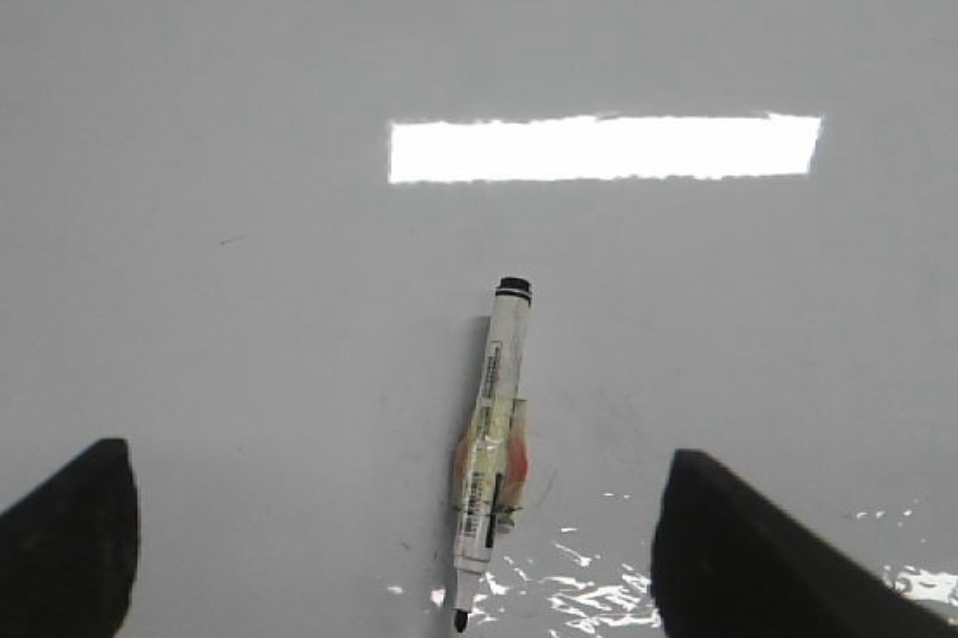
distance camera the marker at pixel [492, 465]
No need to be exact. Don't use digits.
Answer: three hundred twenty-eight millimetres
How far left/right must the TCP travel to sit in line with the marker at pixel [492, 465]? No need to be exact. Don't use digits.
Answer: right by thirty-seven millimetres
